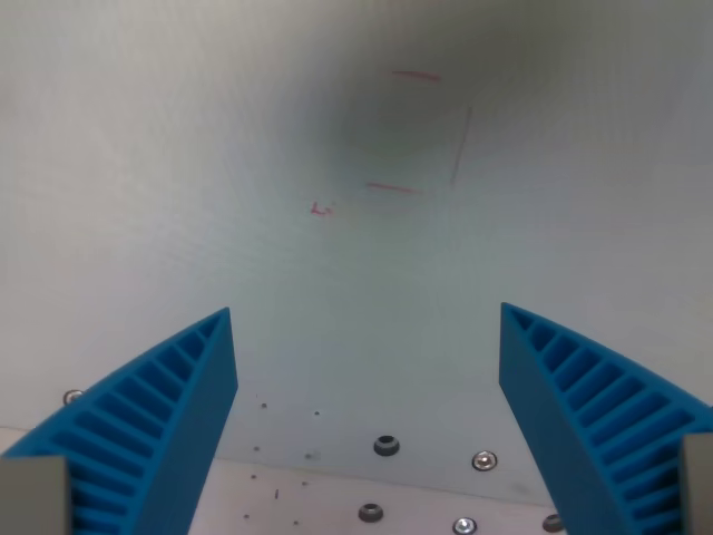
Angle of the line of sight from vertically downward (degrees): 24°
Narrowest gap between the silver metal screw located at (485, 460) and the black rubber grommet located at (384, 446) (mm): 52 mm
